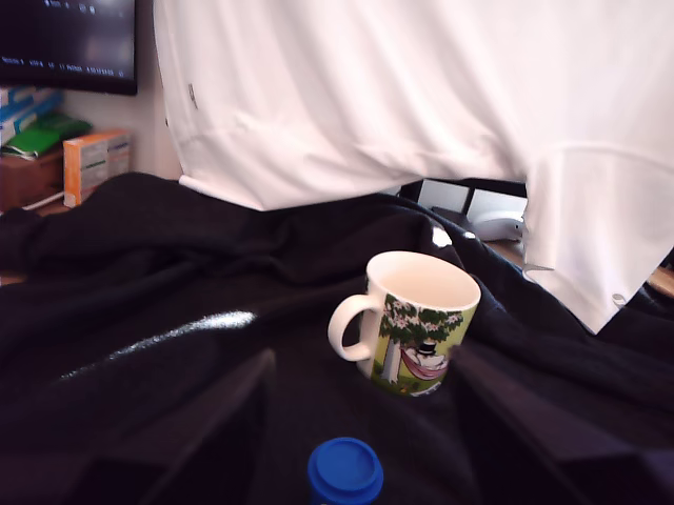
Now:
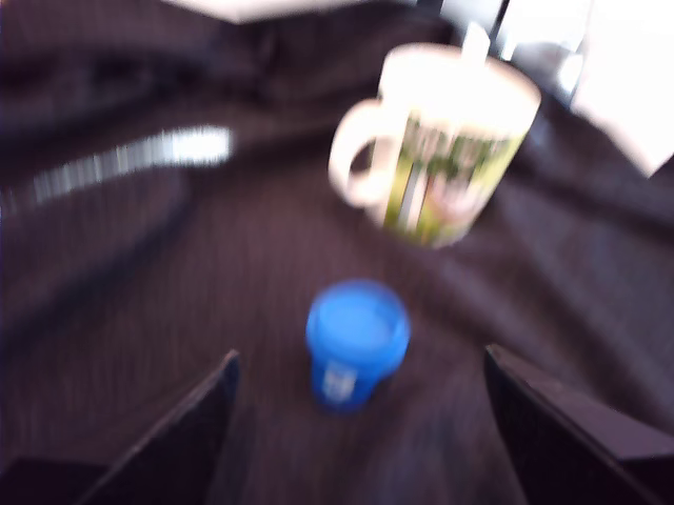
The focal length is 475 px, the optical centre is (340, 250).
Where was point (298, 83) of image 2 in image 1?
[305, 263]
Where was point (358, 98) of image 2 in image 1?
[351, 276]
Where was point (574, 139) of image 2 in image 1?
[527, 306]
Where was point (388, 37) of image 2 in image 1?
[374, 229]
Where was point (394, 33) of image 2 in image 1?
[380, 222]
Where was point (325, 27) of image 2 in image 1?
[327, 221]
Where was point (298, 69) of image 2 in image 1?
[305, 253]
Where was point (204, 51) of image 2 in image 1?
[234, 241]
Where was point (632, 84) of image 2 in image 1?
[572, 261]
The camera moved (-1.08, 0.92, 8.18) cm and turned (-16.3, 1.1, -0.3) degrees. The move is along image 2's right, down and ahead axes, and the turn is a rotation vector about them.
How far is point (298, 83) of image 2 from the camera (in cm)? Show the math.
Same point in image 1: (305, 263)
Lens distortion: small
Corrected for the turn = (305, 263) rotated by (16.3, -1.1, 0.3) degrees = (295, 125)
Disparity in y = 125 - 83 = 42 px
Pixels from centre = 125 - 250 = -125 px
Depth = (focal length * move down - pixels from centre * move ahead) / disparity = (475 * 0.92 - (-125) * 8.18) / 42 = (437 - (-1022.5)) / 42 = 1459.5 / 42 = 34.8 cm
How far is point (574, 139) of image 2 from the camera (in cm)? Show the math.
Same point in image 1: (527, 306)
Lens distortion: small
Corrected for the turn = (527, 306) rotated by (16.3, -1.1, 0.3) degrees = (518, 171)
Disparity in x = 518 - 574 = -56 px
Pixels from centre = 518 - 340 = 178 px
Depth = (focal length * move right - pixels from centre * move ahead) / disparity = (475 * (-1.08) - 178 * 8.18) / (-56) = (-513 - 1456.04) / (-56) = -1969.04 / (-56) = 35.2 cm
